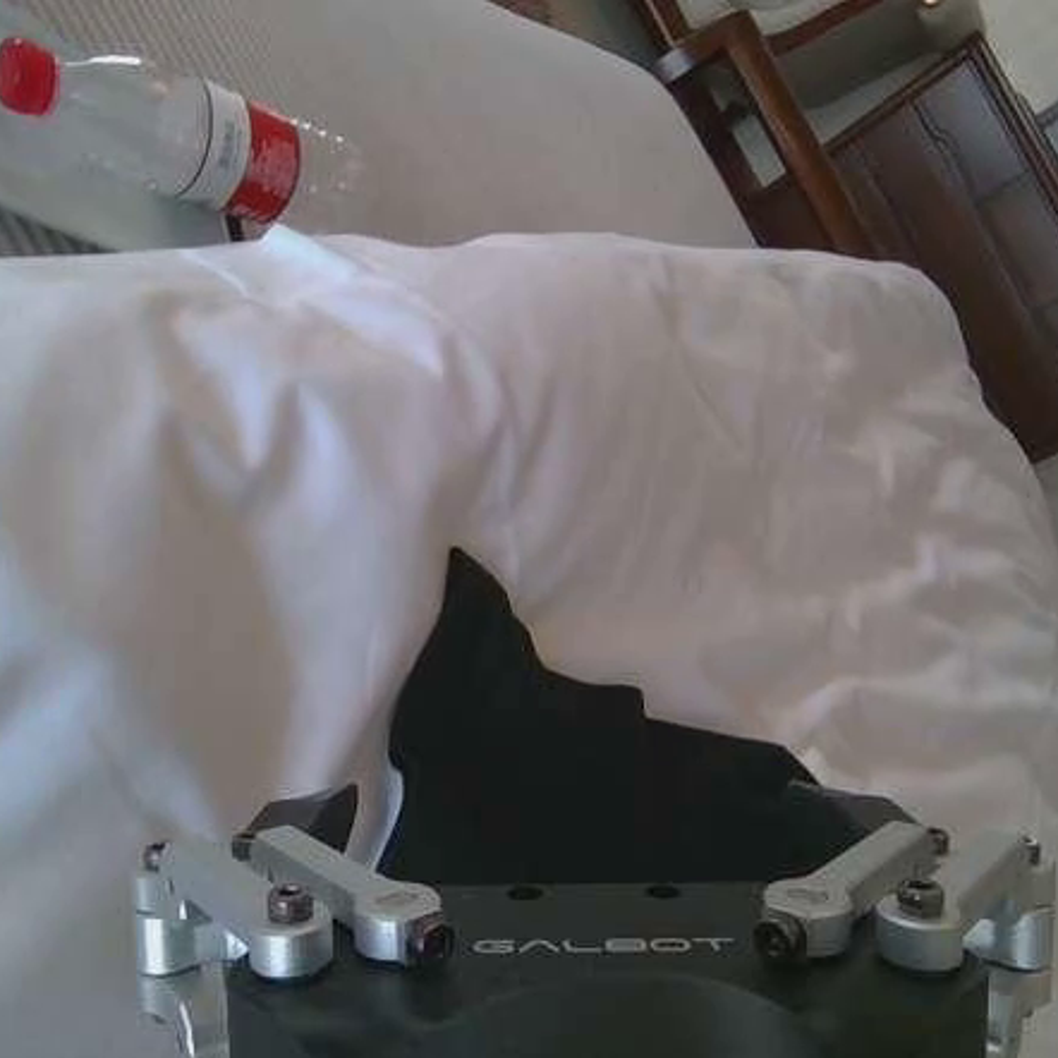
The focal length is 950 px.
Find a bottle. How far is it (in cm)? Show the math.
Location: (187, 137)
Endpoints: (160, 193), (192, 78)
Apparent size = sqrt((192 - 160)**2 + (193 - 78)**2) = 119 px
Physical size ~ 6.1 cm
Distance = focal length * physical size / apparent size = 950 * 6.1 / 119 = 48.7 cm
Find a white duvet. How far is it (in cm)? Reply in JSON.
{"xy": [106, 525], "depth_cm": 19.6}
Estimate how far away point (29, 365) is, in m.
0.19
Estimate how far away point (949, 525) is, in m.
0.90
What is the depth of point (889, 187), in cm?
276.6
